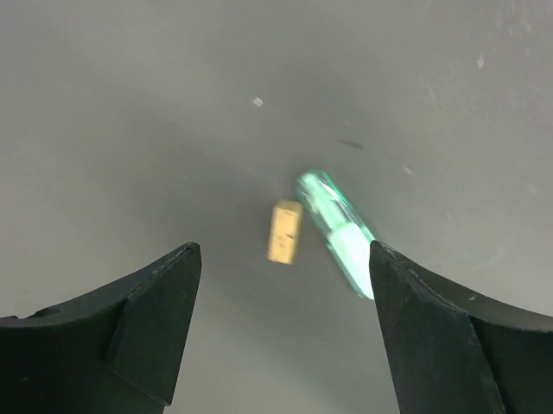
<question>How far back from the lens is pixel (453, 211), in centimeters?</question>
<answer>Roughly 19.2 centimeters.</answer>
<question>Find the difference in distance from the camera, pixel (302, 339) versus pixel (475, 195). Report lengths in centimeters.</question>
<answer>Around 4.6 centimeters deeper.</answer>
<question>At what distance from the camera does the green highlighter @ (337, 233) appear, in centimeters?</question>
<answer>The depth is 19.6 centimeters.</answer>
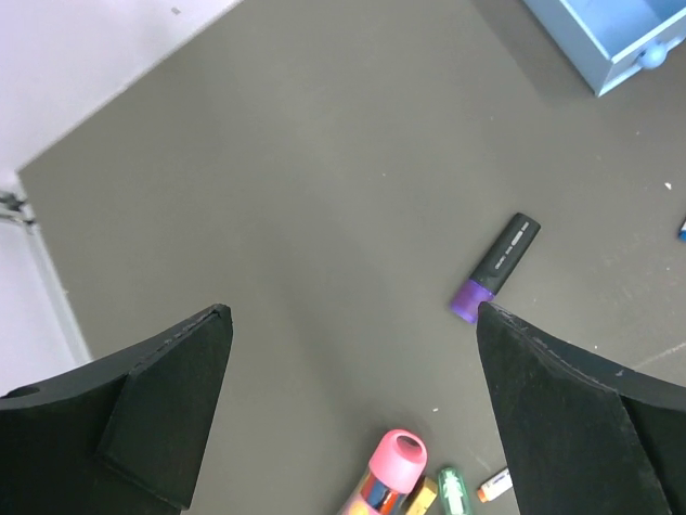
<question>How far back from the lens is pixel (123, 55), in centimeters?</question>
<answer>Roughly 46.0 centimeters.</answer>
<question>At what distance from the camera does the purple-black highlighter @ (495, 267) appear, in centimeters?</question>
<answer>The depth is 36.5 centimeters.</answer>
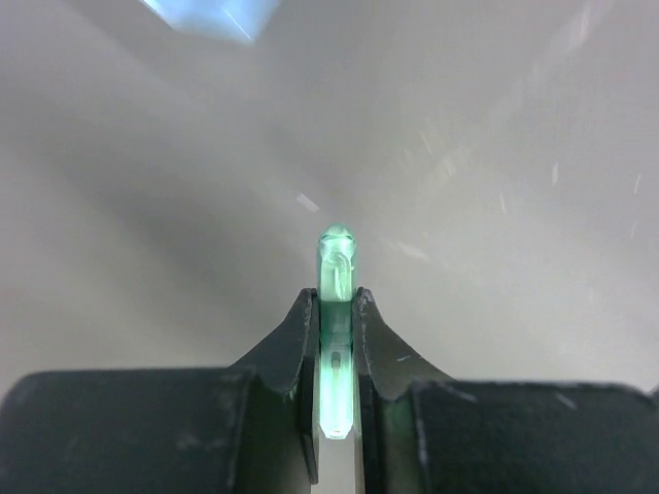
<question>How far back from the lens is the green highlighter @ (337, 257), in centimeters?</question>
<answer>Roughly 12.4 centimeters.</answer>
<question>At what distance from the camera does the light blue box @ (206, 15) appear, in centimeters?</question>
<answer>The depth is 16.7 centimeters.</answer>
